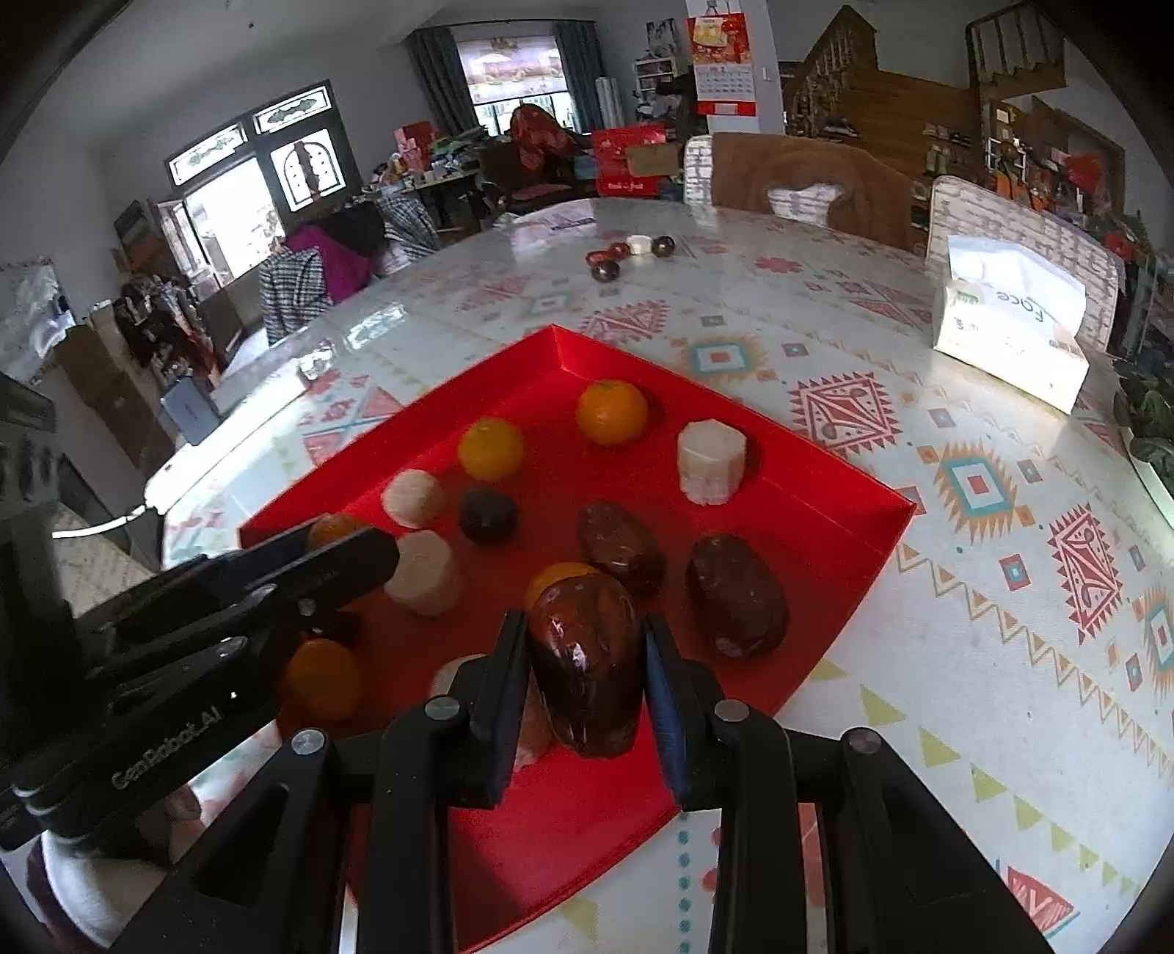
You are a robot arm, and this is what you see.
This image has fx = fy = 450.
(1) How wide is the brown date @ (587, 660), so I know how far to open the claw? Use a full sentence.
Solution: Side to side, the width of the brown date @ (587, 660) is about 0.026 m.
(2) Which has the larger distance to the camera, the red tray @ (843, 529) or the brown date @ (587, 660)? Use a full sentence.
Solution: Seen from the camera, of the red tray @ (843, 529) and the brown date @ (587, 660) the further one is the red tray.
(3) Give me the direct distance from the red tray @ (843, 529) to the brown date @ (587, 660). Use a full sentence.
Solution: As the crow flies, the red tray @ (843, 529) to the brown date @ (587, 660) is 0.139 m.
